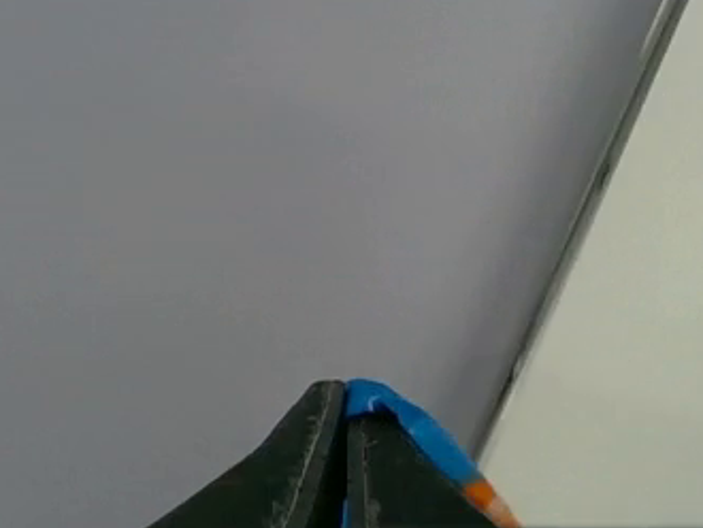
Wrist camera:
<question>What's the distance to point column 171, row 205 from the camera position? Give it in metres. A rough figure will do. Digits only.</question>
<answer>0.36</answer>
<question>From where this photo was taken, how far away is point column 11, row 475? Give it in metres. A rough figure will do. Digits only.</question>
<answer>0.33</answer>
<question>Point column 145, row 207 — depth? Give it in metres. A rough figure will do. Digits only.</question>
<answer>0.35</answer>
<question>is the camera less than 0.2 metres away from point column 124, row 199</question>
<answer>No</answer>
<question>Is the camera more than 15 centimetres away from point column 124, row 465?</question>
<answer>Yes</answer>
